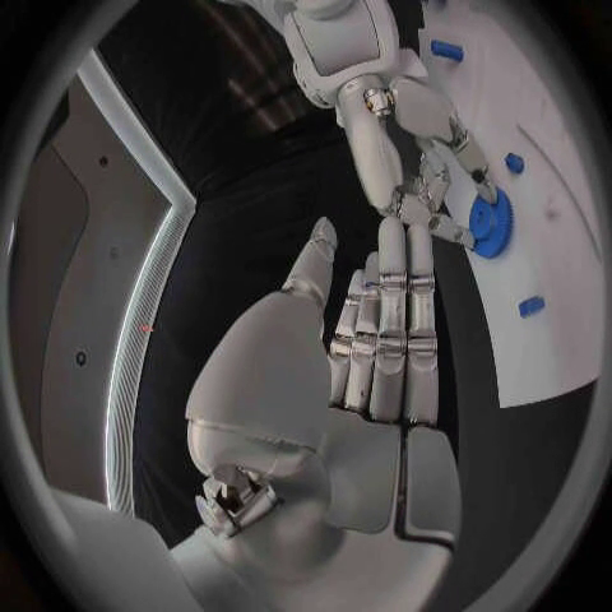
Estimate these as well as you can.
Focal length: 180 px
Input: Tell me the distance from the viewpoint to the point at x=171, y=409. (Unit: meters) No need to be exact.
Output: 0.64 meters
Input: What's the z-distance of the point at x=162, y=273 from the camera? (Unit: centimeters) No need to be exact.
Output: 99 centimeters
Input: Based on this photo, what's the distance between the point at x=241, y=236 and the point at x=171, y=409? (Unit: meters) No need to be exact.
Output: 0.85 meters
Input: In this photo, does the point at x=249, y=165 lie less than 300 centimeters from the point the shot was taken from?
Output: yes
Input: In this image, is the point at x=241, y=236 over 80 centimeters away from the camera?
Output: yes
